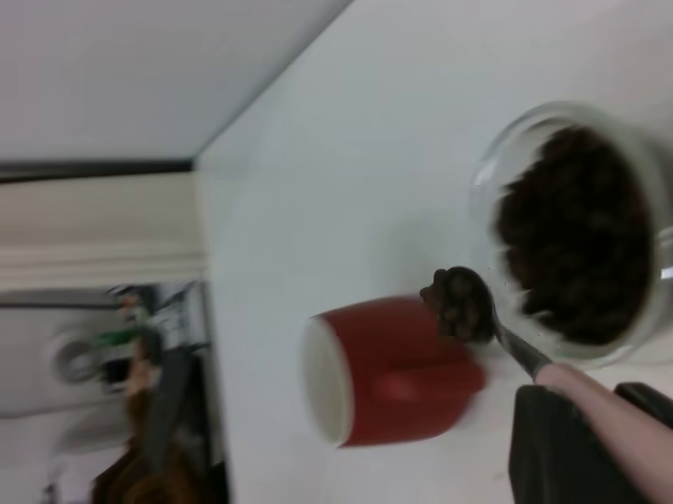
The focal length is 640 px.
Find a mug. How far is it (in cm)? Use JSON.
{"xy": [386, 382], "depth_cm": 33.8}
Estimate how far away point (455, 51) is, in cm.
37.6
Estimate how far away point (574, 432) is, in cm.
10.4
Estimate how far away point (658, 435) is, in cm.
10.7
